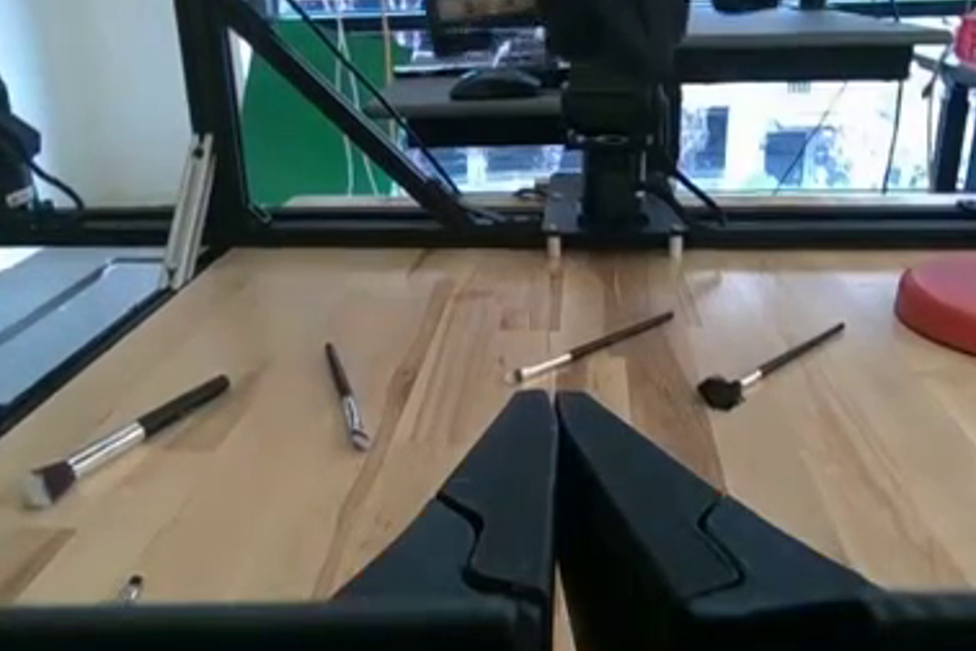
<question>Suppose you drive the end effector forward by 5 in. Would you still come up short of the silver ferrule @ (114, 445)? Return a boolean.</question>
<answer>true</answer>
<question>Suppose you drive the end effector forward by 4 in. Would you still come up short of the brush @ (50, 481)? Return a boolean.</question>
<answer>true</answer>
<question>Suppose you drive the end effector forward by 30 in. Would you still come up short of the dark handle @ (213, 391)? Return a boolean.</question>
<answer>false</answer>
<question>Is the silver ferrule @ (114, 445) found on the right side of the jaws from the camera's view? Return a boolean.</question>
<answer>false</answer>
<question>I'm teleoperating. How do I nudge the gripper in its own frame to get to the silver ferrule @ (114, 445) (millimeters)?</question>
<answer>left: 211, down: 187, forward: 294</answer>
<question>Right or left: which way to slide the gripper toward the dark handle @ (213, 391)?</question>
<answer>left</answer>
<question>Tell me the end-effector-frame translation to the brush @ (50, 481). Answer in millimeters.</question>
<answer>left: 226, down: 183, forward: 255</answer>
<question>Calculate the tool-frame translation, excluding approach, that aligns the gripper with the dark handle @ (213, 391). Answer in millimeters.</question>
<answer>left: 176, down: 187</answer>
